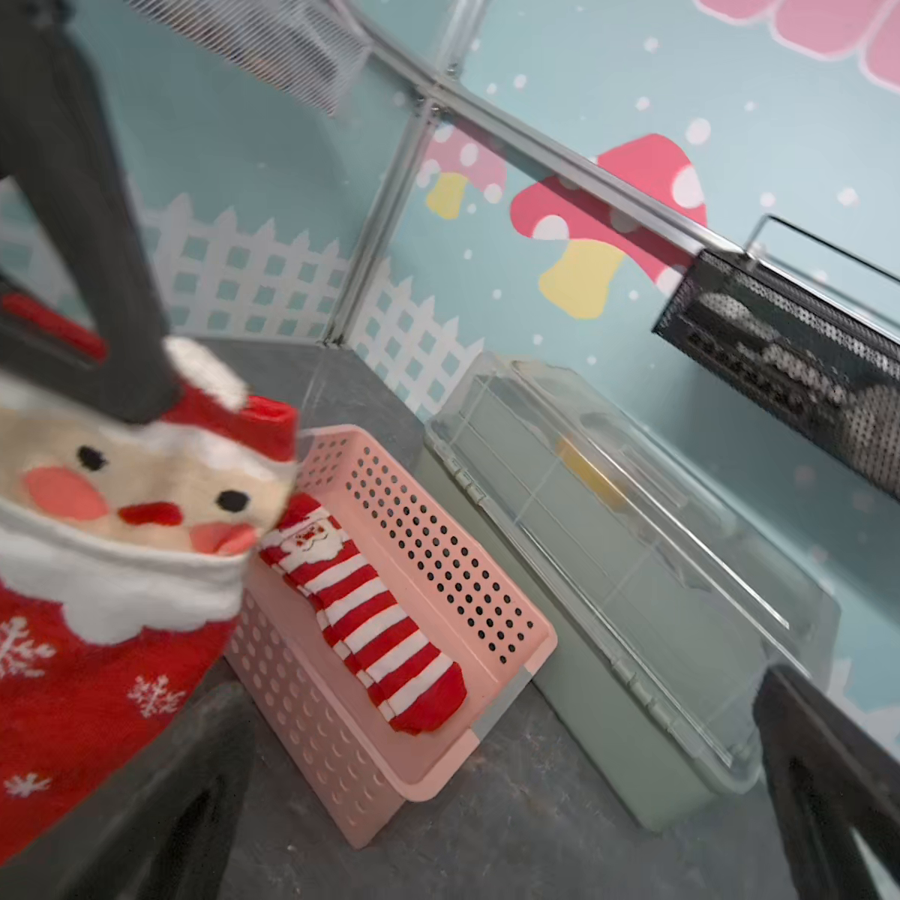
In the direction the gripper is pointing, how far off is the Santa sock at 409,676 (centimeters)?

23.1

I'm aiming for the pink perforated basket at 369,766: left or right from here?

left

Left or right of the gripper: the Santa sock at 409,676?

left

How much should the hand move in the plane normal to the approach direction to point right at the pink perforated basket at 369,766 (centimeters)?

left 7.7, down 21.0

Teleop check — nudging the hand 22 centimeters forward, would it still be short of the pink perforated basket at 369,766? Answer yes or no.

No

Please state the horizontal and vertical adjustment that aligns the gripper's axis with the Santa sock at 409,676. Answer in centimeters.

left 7.4, down 26.9

